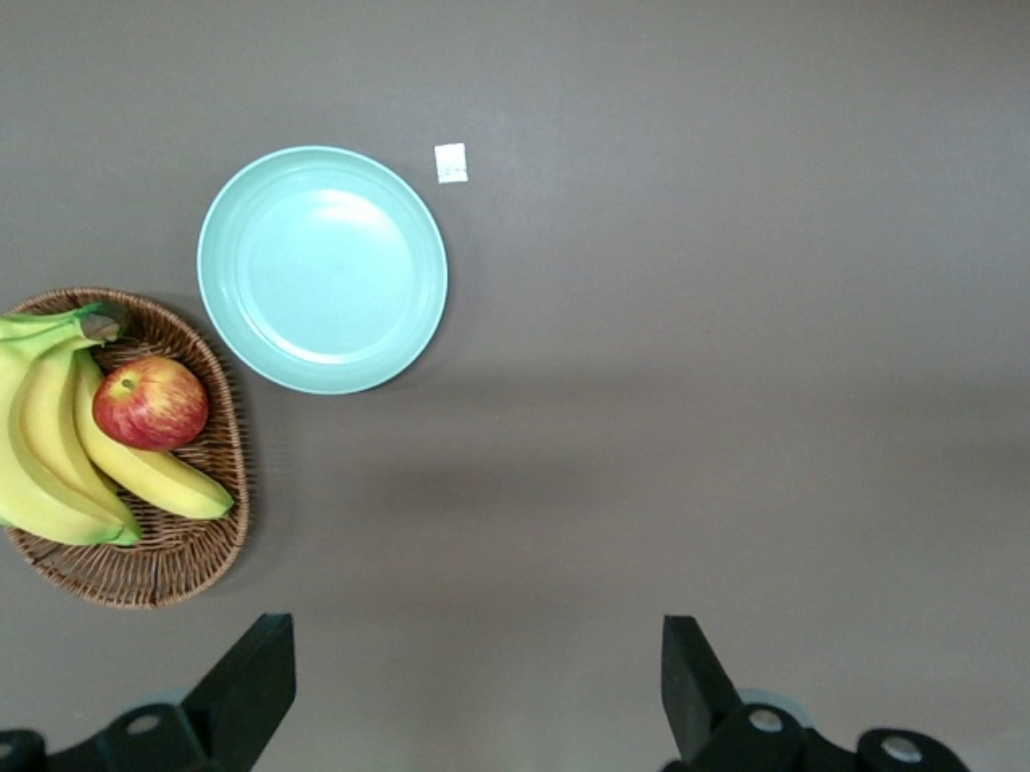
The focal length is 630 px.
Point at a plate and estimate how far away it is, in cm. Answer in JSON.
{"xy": [324, 258], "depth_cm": 51.7}
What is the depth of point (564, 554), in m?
0.593
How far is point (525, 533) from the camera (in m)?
0.586
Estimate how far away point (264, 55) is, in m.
0.486
